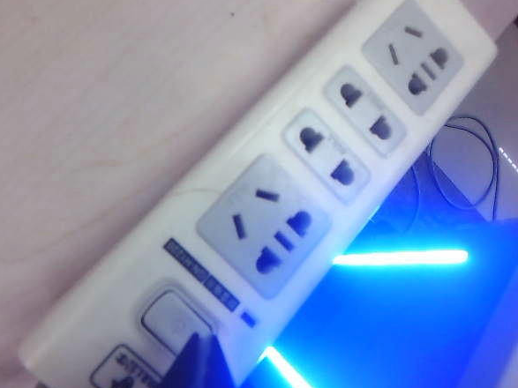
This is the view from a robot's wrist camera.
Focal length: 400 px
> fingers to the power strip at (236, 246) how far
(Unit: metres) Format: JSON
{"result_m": 0.034}
